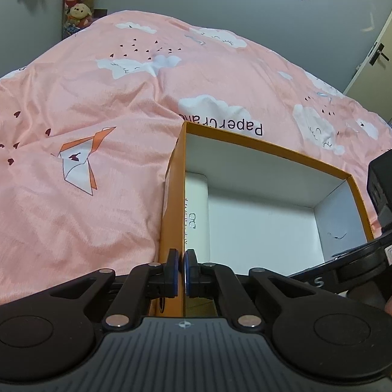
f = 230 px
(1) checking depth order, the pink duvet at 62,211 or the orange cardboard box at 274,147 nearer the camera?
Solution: pink duvet
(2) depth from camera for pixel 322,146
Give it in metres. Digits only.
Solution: 0.56
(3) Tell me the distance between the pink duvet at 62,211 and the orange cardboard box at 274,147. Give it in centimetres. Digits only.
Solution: 27
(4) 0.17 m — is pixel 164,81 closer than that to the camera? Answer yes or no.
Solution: no
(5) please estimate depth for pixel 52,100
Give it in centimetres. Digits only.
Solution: 33
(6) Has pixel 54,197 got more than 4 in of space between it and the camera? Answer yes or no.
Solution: yes
